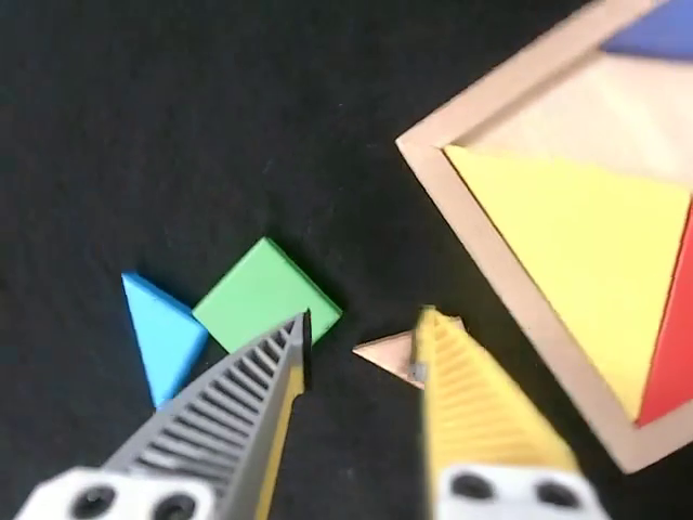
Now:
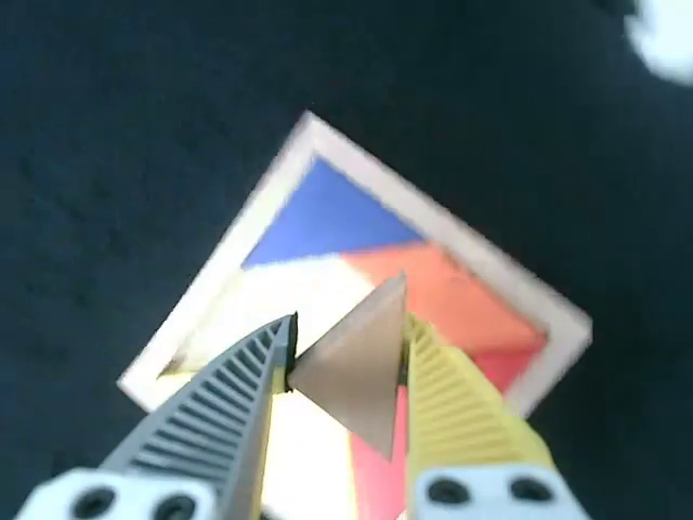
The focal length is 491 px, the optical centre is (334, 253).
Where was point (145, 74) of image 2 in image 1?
out of view
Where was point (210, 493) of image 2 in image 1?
on the gripper
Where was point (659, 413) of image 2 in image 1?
out of view
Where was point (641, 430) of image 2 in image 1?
out of view
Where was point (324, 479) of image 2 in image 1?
[588, 316]
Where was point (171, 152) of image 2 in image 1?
out of view
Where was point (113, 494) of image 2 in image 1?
on the gripper
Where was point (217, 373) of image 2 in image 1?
on the gripper
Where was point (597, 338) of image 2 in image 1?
out of view
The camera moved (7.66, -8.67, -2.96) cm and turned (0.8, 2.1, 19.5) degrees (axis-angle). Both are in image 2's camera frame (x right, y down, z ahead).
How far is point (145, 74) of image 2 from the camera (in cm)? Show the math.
Same point in image 1: out of view, so can't triangulate
Depth ≈ 18.2 cm
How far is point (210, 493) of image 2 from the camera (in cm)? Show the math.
Same point in image 1: it moves with the camera, so can't triangulate
Depth ≈ 7.1 cm
